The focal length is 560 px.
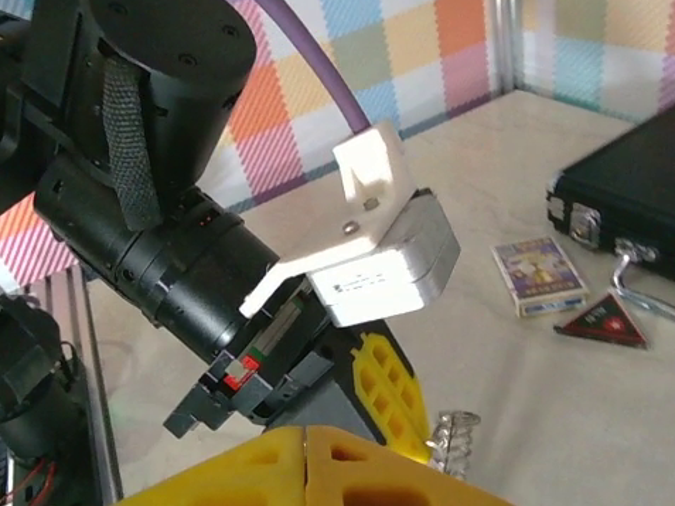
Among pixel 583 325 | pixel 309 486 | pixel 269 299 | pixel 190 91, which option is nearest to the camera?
pixel 309 486

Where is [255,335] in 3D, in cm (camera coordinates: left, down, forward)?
(3.2, 3.1, 21.1)

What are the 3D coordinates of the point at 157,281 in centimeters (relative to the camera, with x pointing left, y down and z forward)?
(7.2, 1.1, 22.0)

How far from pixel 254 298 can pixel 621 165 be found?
1.497ft

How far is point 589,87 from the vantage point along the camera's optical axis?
0.811 m

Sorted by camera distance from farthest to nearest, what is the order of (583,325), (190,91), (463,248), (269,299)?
(463,248) → (583,325) → (269,299) → (190,91)

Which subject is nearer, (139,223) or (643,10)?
(139,223)

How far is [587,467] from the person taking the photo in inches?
14.94

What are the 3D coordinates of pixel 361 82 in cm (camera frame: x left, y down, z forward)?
(-3.5, -25.2, 82.8)

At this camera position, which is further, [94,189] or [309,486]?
[94,189]

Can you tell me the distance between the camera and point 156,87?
16.5 centimetres

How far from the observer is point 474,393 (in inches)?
17.53

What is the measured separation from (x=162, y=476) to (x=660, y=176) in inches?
19.70

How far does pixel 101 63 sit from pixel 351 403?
0.486 feet

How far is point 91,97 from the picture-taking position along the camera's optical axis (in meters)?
0.177

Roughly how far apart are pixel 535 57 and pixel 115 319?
2.377ft

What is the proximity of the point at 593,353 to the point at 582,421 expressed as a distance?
0.222ft

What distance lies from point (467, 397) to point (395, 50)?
56.6 centimetres

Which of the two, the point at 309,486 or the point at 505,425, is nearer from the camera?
the point at 309,486

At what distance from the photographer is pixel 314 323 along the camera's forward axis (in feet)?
0.725

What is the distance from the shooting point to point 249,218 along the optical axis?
745 millimetres

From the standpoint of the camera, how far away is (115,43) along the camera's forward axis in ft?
0.518

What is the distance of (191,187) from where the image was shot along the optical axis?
0.221 metres
